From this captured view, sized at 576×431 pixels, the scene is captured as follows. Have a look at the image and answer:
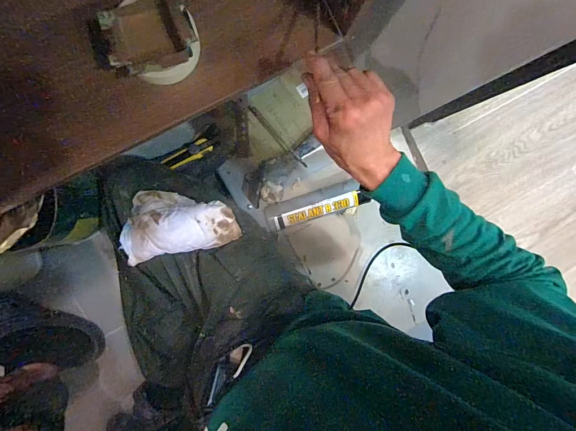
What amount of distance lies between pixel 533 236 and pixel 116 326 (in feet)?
2.90

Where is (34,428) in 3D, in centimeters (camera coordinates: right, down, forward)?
(-32.3, 27.1, 41.0)

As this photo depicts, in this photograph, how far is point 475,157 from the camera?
2.202 ft

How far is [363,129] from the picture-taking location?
0.31 meters

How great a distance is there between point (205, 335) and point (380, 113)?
406mm

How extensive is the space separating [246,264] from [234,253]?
1.01 inches

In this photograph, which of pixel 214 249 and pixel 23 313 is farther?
pixel 23 313

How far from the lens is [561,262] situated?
2.334 ft

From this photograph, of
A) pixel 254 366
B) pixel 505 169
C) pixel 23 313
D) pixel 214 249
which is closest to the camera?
pixel 254 366

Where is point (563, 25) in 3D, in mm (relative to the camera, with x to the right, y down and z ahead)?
(240, -166, 280)

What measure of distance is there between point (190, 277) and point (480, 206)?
597 millimetres

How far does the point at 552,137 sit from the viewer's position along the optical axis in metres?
0.69

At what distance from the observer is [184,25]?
0.34m

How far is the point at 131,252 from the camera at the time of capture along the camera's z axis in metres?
0.48

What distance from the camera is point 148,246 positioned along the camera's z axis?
472 mm

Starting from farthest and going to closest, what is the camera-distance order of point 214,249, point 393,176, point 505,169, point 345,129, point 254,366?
point 505,169 > point 214,249 > point 254,366 > point 393,176 > point 345,129

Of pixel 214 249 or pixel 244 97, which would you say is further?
pixel 244 97

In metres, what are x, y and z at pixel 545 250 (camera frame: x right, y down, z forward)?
(0.562, 0.077, 0.703)

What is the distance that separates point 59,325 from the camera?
0.56m

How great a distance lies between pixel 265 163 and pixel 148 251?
0.28 m

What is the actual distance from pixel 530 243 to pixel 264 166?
59.5 centimetres

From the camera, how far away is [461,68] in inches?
15.43

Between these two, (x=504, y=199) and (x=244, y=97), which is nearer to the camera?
(x=244, y=97)
